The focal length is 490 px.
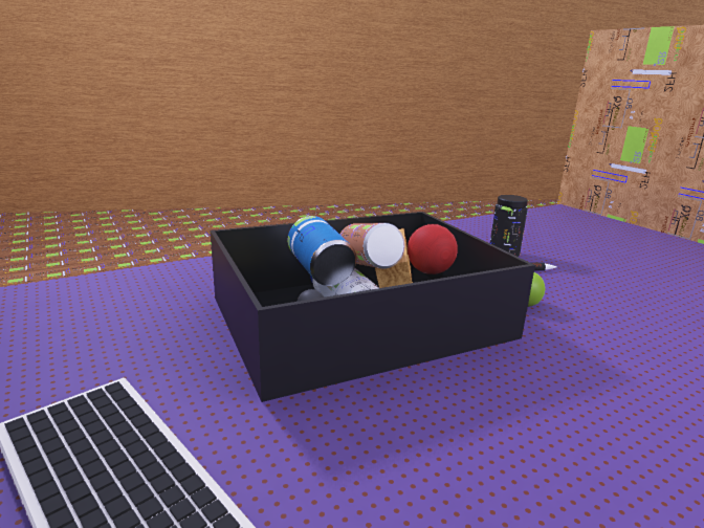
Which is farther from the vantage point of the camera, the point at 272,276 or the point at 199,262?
the point at 199,262

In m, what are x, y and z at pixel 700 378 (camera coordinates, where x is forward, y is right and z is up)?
(0.646, 0.471, -0.156)

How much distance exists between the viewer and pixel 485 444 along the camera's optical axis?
516mm

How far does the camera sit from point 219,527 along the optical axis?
0.395m

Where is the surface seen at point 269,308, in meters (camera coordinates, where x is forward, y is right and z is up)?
(0.533, -0.090, -0.049)

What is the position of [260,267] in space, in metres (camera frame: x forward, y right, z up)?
(0.832, -0.157, -0.007)

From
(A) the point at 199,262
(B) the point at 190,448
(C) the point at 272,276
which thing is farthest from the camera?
(A) the point at 199,262

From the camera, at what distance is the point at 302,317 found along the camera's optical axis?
0.555 meters

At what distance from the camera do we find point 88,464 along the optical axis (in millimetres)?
453

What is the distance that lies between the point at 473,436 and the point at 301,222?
40.6 centimetres

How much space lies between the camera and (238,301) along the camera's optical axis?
0.628 metres

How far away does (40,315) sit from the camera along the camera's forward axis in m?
0.748

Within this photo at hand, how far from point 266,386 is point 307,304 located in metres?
0.109

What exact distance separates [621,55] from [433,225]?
3.131 feet

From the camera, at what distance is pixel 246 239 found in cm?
80.4

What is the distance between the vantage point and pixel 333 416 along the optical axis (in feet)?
1.811

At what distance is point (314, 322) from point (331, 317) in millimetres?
21

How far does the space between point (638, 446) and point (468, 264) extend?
0.375 meters

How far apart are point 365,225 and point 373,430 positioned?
31.2cm

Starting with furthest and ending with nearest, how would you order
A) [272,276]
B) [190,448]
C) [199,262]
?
[199,262] → [272,276] → [190,448]

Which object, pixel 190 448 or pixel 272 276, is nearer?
pixel 190 448

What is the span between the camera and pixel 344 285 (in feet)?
2.382
